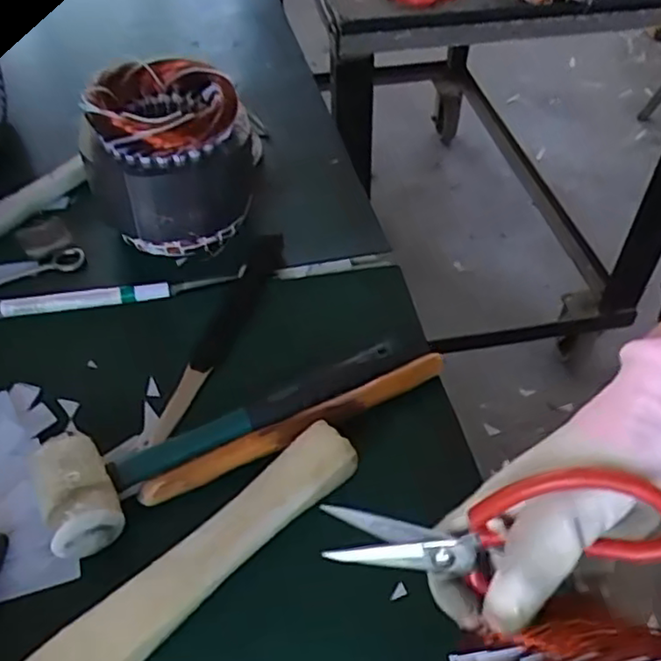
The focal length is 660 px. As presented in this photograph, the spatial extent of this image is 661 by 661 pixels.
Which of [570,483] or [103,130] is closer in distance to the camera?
[570,483]

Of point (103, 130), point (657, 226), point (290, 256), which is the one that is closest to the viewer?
point (103, 130)

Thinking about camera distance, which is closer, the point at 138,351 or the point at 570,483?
the point at 570,483

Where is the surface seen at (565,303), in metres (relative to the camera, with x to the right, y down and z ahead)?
(0.497, -0.056, 1.398)

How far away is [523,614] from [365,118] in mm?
1239

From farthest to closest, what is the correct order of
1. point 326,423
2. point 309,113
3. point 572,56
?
point 572,56 → point 309,113 → point 326,423

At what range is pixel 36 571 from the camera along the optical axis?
42.6cm

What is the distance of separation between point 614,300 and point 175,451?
3.427ft

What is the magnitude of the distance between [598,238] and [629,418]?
5.517 feet

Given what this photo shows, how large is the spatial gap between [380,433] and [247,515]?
0.125 metres

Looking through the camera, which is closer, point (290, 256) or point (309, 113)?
point (290, 256)

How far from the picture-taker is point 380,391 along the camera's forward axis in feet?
1.664

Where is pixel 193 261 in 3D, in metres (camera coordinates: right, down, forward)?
(-0.123, -0.062, 0.594)

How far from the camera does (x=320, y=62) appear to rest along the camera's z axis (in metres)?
2.046

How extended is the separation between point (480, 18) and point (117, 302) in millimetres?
554

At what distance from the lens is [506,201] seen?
1.776 metres

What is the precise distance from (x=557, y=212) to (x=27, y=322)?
157.6cm

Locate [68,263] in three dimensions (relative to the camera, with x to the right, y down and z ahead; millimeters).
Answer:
(-236, -60, 597)

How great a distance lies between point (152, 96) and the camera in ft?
1.931

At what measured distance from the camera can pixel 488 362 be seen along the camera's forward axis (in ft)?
4.555

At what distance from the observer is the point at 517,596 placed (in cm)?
27.1

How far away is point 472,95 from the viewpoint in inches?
73.18

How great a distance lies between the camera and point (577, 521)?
0.270 meters
